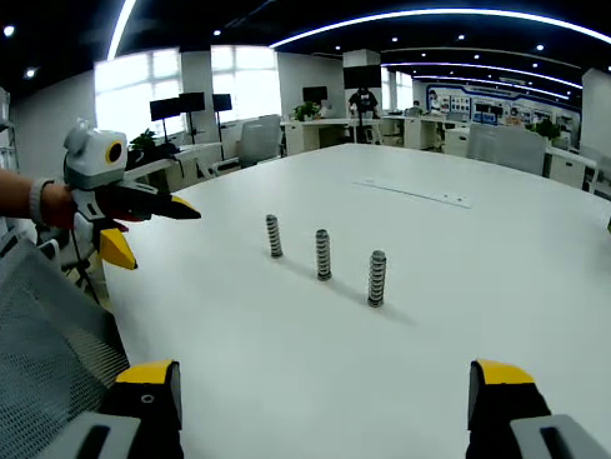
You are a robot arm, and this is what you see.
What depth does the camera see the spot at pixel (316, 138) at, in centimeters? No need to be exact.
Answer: 412 centimeters.
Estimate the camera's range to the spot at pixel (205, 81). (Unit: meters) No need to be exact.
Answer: 4.18 meters.
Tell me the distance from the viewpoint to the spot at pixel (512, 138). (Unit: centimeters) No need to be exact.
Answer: 96 centimeters.
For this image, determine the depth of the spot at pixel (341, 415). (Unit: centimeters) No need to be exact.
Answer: 15 centimeters.
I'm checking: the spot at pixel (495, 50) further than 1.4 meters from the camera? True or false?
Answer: True.
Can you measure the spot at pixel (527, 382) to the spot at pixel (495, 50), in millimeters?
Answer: 6310 millimeters.
